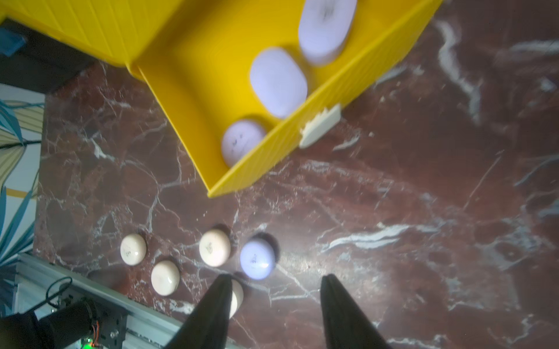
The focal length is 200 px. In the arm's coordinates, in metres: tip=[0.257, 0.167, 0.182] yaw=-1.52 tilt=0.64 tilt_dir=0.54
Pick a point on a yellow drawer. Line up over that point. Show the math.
Yellow drawer: at (193, 51)
Going straight down, the gripper lands at: (318, 225)
Gap right in the picture ~ -0.122 m
Gap up in the picture ~ 0.184 m
Picture right, in the arm's axes = (cos(yaw), sin(yaw)) = (cos(-1.52), sin(-1.52)) = (0.051, -0.999)
Picture up, in the arm's axes = (-sin(yaw), cos(yaw)) = (0.999, 0.051)
Move = gap right * picture right + gap up * picture up = -0.122 * (0.051, -0.999) + 0.184 * (0.999, 0.051) = (0.178, 0.131) m
New position = tip + move = (0.257, 0.167) + (0.178, 0.131) = (0.435, 0.298) m
Length of the move = sqrt(0.178**2 + 0.131**2) = 0.221 m
Already lined up (within 0.02 m)? 0.221 >= 0.02, so no
